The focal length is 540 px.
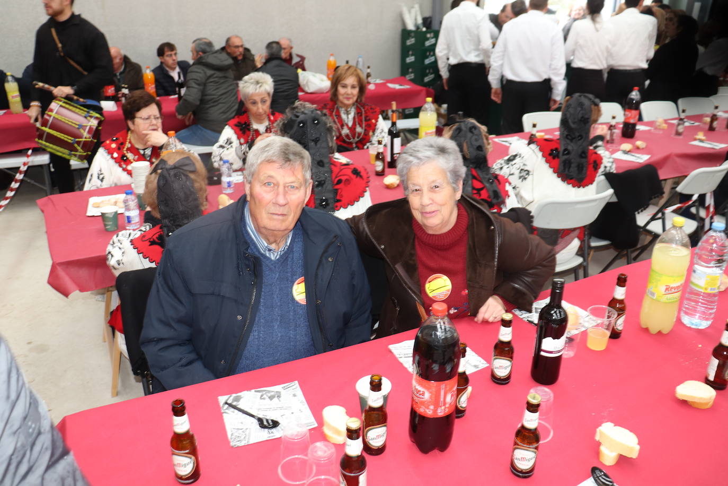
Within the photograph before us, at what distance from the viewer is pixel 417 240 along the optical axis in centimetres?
203

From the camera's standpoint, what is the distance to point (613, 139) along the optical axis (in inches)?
176

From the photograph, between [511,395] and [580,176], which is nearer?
[511,395]

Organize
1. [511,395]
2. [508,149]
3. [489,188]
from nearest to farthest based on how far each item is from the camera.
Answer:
1. [511,395]
2. [489,188]
3. [508,149]

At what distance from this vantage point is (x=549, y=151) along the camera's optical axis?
323 cm

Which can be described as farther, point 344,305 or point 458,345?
point 344,305

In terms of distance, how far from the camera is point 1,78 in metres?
5.95

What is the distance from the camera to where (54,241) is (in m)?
2.57

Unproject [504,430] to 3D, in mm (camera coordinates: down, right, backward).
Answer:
(473, 356, -1374)

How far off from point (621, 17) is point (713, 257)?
16.8ft

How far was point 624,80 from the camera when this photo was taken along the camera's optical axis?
6305 mm

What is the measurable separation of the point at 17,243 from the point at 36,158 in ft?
2.90

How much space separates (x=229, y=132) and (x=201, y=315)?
2.42m

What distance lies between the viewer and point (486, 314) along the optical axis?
72.7 inches

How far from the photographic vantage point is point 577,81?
634 cm

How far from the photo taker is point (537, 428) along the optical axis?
1267mm

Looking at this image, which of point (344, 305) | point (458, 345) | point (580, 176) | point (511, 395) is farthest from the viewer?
point (580, 176)

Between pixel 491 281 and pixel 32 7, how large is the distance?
7.21m

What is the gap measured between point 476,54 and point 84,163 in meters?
4.72

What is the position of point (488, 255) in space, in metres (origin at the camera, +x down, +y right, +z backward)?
(0.04, 0.45, -1.95)

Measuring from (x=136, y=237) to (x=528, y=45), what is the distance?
4983mm

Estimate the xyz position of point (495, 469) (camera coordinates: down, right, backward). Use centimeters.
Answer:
(52, 30, -126)

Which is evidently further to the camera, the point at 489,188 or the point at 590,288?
the point at 489,188
